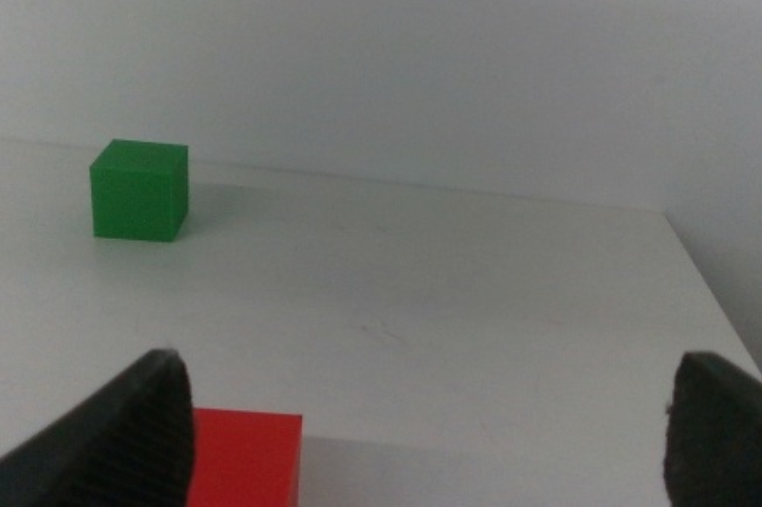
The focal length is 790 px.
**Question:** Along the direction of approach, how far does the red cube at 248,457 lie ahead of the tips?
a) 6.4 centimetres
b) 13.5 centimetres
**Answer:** b

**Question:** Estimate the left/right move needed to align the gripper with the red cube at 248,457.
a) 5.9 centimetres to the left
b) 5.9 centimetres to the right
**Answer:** a

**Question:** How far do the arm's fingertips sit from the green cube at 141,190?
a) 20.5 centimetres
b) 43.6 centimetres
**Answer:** b

